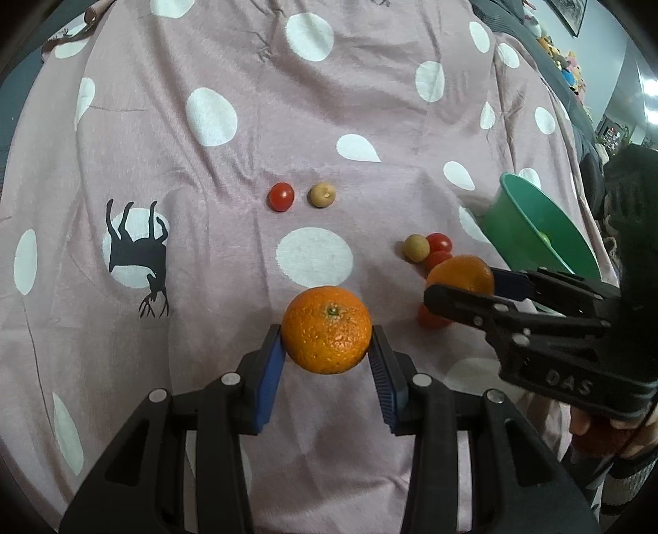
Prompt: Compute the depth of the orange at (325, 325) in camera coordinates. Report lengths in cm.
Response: ~9.8 cm

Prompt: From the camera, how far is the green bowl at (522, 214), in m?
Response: ~0.193 m

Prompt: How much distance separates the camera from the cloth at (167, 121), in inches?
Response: ~7.1 in

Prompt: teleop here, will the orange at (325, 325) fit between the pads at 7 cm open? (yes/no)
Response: Yes

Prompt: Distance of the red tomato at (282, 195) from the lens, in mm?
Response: ~238 mm

